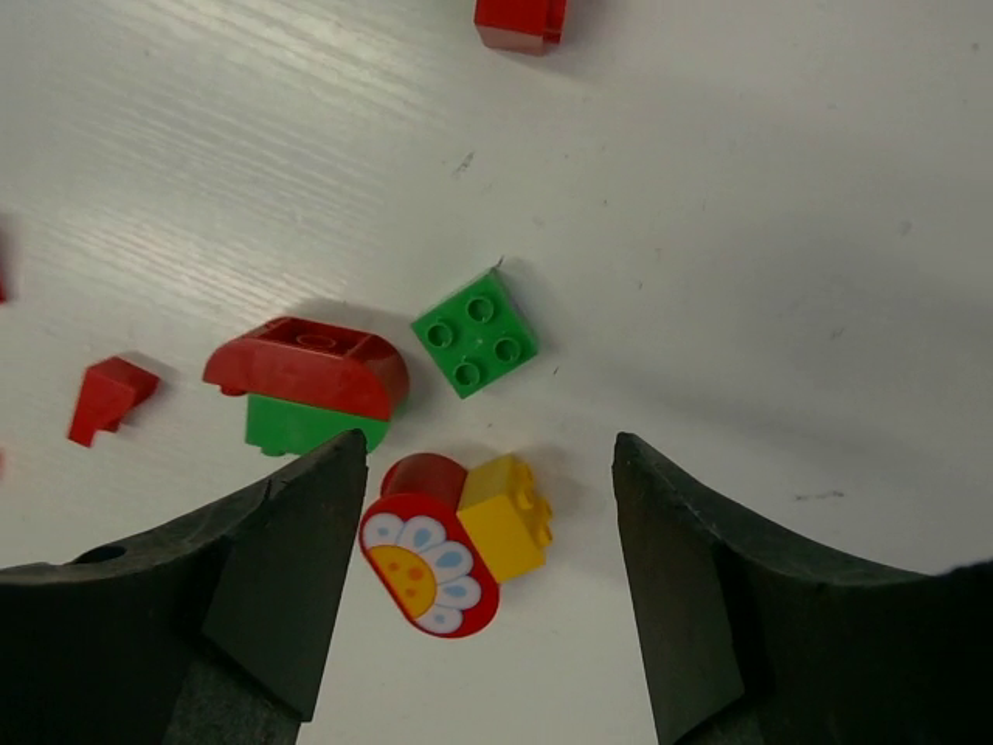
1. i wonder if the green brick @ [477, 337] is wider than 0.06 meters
No
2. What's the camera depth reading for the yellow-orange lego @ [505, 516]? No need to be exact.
~0.21 meters
